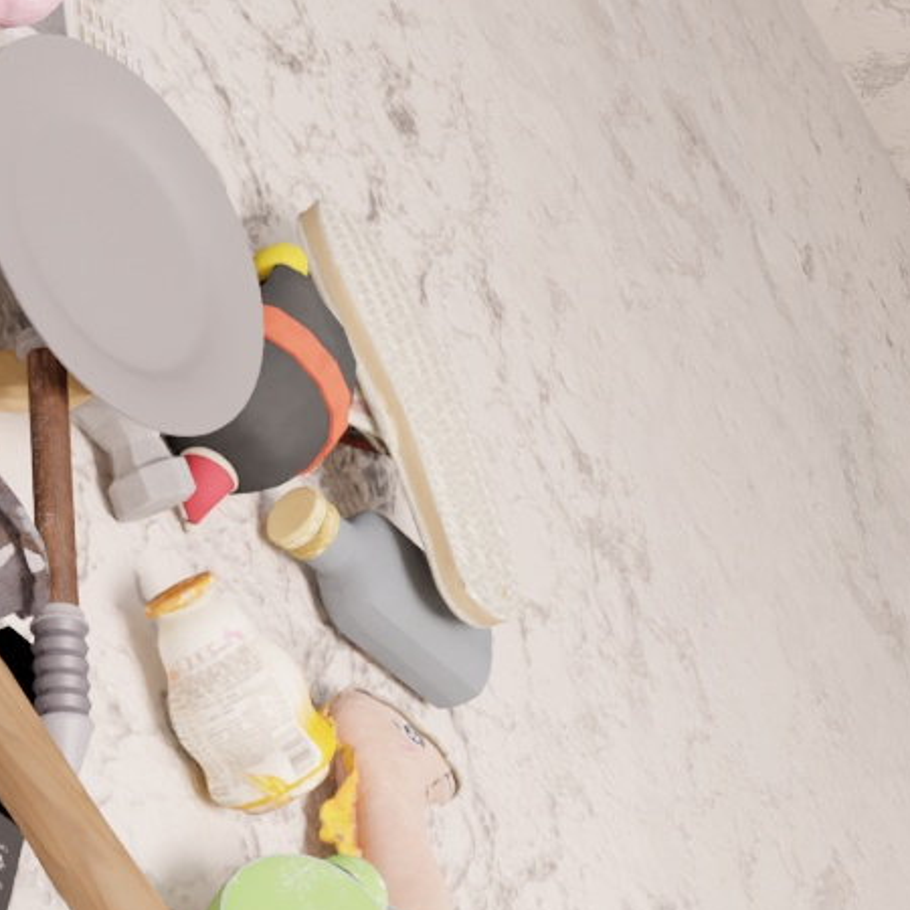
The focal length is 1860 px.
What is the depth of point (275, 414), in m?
0.86
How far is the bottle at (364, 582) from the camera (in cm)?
100.5
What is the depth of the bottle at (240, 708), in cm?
84.0
